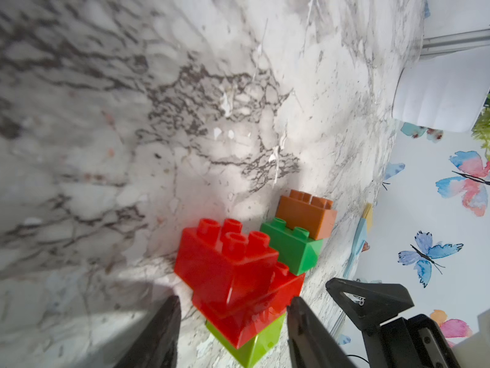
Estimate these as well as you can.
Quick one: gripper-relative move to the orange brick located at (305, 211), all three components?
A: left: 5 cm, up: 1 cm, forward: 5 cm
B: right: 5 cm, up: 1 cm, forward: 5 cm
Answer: B
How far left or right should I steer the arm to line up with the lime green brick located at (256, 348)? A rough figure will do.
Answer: Right: 1 cm.
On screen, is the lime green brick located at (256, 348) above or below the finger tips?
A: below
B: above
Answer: A
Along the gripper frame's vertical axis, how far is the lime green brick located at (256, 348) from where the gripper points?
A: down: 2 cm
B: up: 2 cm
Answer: A
